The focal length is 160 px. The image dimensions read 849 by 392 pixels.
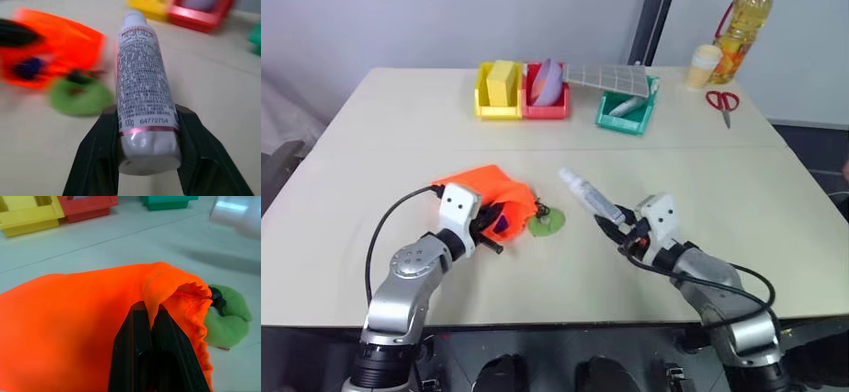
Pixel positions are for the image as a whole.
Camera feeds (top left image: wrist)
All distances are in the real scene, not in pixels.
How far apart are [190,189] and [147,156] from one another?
0.074ft

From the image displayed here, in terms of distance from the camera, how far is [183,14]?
371 millimetres

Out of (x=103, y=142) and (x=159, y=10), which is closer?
(x=103, y=142)

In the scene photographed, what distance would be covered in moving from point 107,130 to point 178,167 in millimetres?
35

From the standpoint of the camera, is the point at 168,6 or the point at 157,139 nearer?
the point at 157,139

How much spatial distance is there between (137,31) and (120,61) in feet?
0.084

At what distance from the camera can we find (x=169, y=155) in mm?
61

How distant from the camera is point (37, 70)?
0.695 feet

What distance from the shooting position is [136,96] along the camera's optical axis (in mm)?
72

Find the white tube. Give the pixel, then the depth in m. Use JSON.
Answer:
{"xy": [144, 91], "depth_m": 0.072}

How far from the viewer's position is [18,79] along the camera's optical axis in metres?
0.212

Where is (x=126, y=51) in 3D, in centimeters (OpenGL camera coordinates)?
(-0.1, 2.7, -9.5)

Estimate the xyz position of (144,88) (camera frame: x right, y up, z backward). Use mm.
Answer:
(7, 4, -73)

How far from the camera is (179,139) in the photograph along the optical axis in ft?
0.218

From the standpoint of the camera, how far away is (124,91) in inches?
3.04

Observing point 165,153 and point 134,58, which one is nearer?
point 165,153

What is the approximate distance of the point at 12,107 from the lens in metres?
0.194

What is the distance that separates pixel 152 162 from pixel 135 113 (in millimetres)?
21
